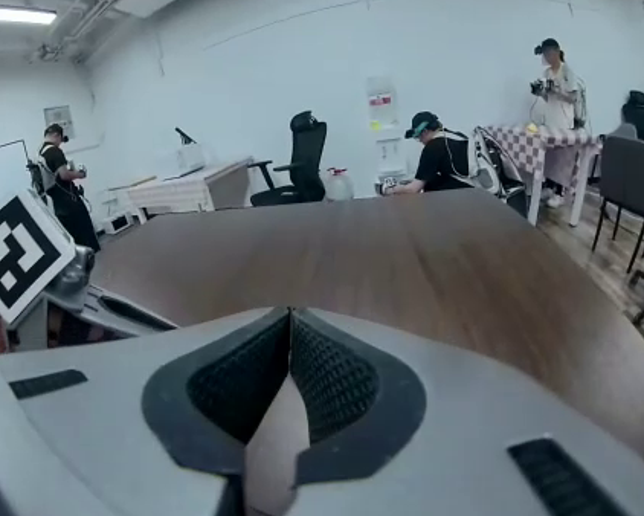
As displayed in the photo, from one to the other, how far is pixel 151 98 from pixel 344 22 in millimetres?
2557

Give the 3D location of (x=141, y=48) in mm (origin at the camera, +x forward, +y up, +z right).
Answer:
(1632, 2601, -2354)

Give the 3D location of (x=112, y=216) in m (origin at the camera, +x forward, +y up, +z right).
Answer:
(2.746, 0.472, -3.267)

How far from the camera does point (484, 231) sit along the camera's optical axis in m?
0.429

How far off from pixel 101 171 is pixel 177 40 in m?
2.484

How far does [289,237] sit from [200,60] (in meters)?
2.727

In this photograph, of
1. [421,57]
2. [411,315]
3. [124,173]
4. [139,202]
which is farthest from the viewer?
[124,173]

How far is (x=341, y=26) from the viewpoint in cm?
146.4

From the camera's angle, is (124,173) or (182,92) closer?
(182,92)

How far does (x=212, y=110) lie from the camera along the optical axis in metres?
2.048

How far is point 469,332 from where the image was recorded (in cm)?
27.2

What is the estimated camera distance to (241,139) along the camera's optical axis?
219.8 centimetres

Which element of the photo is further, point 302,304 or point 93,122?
point 93,122

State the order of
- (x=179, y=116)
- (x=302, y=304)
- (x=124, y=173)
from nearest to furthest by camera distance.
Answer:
1. (x=302, y=304)
2. (x=179, y=116)
3. (x=124, y=173)

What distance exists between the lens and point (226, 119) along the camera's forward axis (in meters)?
2.093

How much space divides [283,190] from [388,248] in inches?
64.70

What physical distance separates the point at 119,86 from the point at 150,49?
81.3 cm

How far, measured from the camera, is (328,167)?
224.8 cm

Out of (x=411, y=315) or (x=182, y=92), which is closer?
(x=411, y=315)

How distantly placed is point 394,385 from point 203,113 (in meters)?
2.936

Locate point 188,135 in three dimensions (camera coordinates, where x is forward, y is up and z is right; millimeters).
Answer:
(2240, 1431, -1624)

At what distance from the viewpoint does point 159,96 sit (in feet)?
6.570

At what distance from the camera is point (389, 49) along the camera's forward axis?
154.0 centimetres
